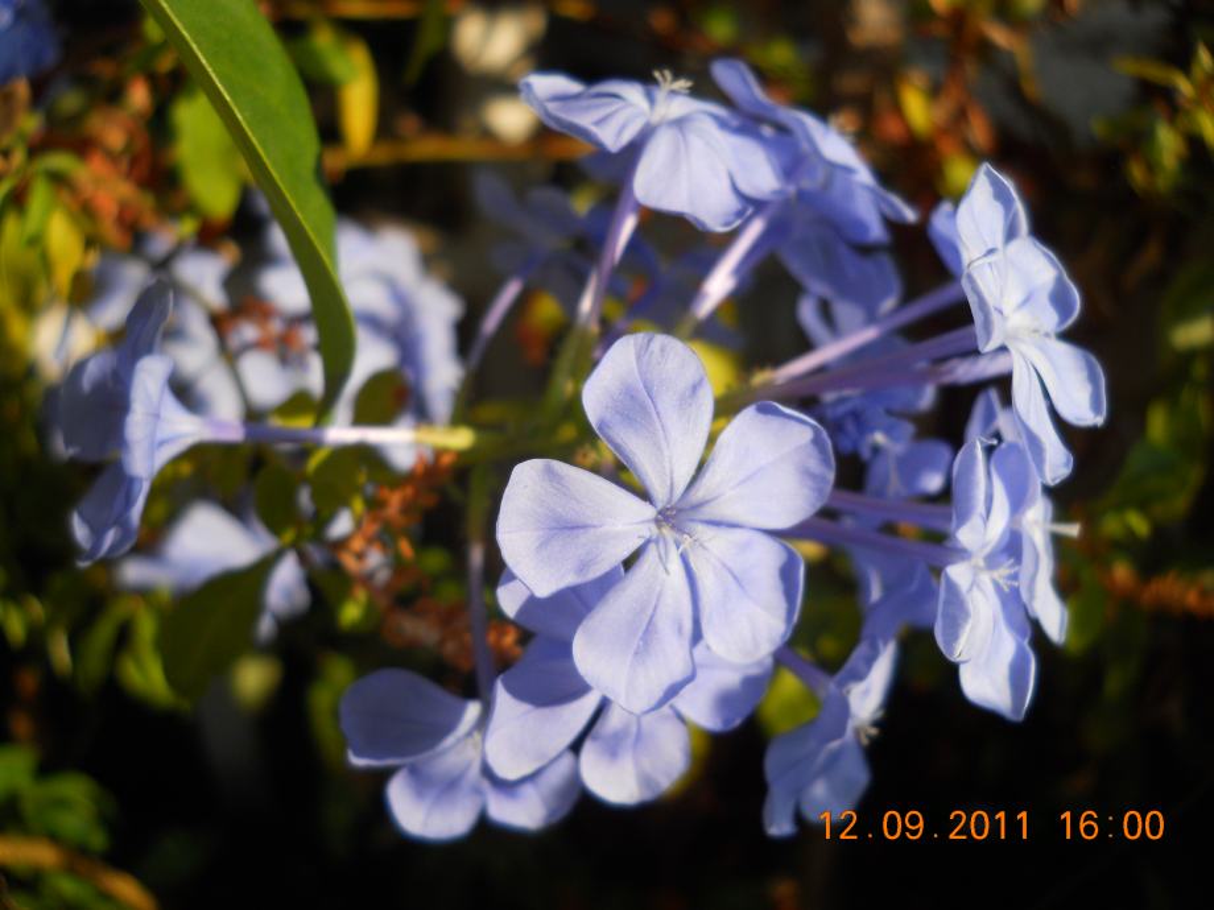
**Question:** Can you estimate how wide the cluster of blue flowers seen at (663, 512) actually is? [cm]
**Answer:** 9 centimetres.

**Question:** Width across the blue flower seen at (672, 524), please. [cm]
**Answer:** 3 centimetres.

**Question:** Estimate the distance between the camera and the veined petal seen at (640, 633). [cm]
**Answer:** 13 centimetres.

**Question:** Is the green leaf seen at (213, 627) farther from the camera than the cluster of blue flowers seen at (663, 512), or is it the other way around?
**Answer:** The green leaf.

